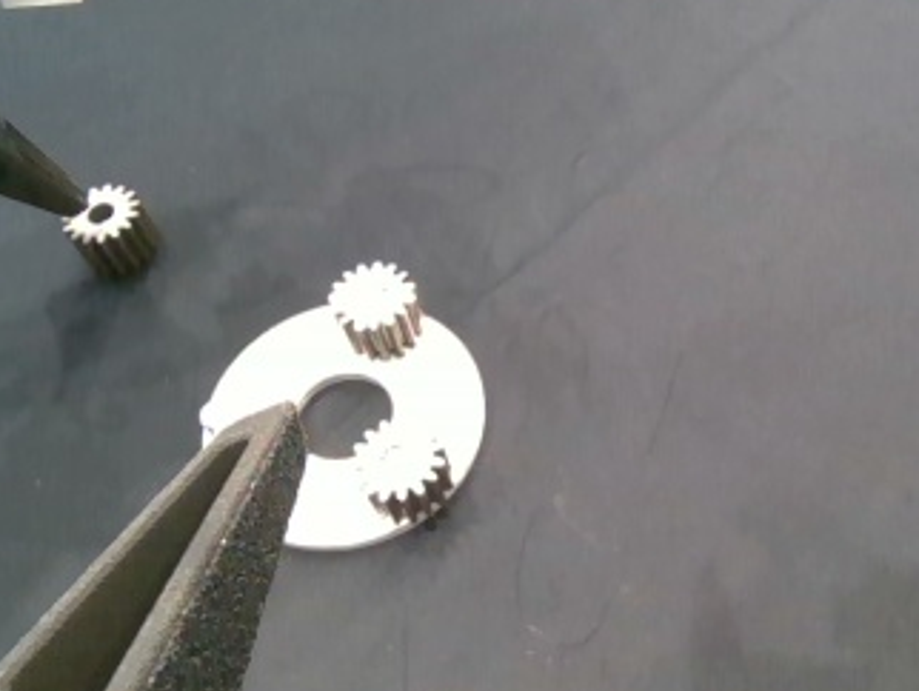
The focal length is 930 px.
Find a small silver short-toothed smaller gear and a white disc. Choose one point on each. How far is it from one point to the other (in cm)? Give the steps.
Small silver short-toothed smaller gear: at (372, 298), depth ≈ 45.5 cm
White disc: at (301, 358), depth ≈ 47.6 cm
Offset across the image ≈ 4.9 cm
Depth offset = 47.6 - 45.5 = 2.1 cm
Distance = √(offset across the image² + depth offset²) = √(4.9² + 2.1²) = 5.3 cm
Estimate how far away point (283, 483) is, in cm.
11.8
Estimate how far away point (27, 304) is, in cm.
51.1
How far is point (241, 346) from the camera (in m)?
0.488
